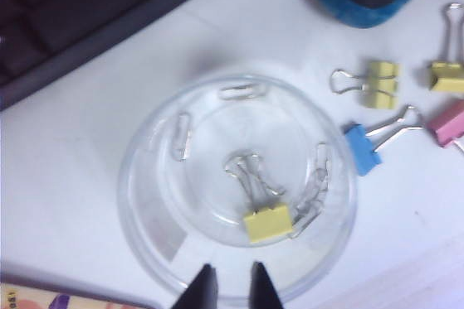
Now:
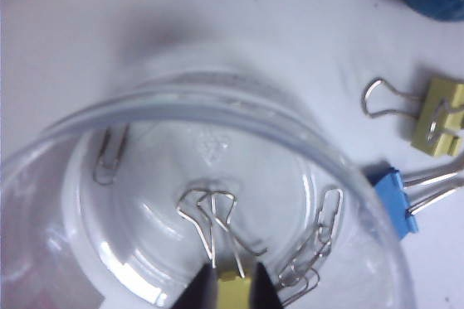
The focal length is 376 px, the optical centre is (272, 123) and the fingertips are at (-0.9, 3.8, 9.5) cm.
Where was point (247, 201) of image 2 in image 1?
[270, 161]
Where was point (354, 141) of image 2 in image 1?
[330, 110]
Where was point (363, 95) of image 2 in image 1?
[329, 81]
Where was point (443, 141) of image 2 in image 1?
[383, 99]
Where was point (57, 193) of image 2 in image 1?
[154, 171]
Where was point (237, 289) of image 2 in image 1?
[271, 215]
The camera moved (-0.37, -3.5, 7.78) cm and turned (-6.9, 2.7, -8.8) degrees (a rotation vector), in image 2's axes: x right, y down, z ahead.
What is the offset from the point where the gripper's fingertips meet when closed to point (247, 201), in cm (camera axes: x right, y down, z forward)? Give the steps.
Match in image 1: (270, 161)
Lens distortion: small
Without the rotation = (270, 161) rotated by (6.9, -2.7, 8.8) degrees = (250, 114)
Disparity in y = 114 - 201 = -87 px
Pixels from centre = 114 - 123 = -9 px
Depth = (focal length × move down - pixels from centre × move ahead) / disparity = (376 × (-3.5) - (-9) × 7.78) / (-87) = (-1316 - (-70.02)) / (-87) = -1245.98 / (-87) = 14.3 cm
Right of the camera = (x - centre x) × depth / focal length = (247 - 272) × 14.3 / 376 = -1.0 cm
Down from the camera = (y - centre y) × depth / focal length = (201 - 123) × 14.3 / 376 = 3.0 cm
From the fingertips = (right, down, depth) - fingertips = (-1.0, 3.0, 14.3) - (-0.9, 3.8, 9.5) = (-0.1, -0.8, 4.8) cm
Would the fingertips close on that exact spot? no
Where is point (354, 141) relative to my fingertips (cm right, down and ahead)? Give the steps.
Match in image 1: (330, 110)
Lens distortion: small
Without the rotation = (330, 110) rotated by (6.9, -2.7, 8.8) degrees = (317, 72)
Disparity in y = 72 - 141 = -69 px
Pixels from centre = 72 - 123 = -51 px
Depth = (focal length × move down - pixels from centre × move ahead) / disparity = (376 × (-3.5) - (-51) × 7.78) / (-69) = (-1316 - (-396.78)) / (-69) = -919.22 / (-69) = 13.3 cm
Right of the camera = (x - centre x) × depth / focal length = (354 - 272) × 13.3 / 376 = 2.9 cm
Down from the camera = (y - centre y) × depth / focal length = (141 - 123) × 13.3 / 376 = 0.6 cm
From the fingertips = (right, down, depth) - fingertips = (2.9, 0.6, 13.3) - (-0.9, 3.8, 9.5) = (3.8, -3.2, 3.8) cm
Would the fingertips close on that exact spot? no
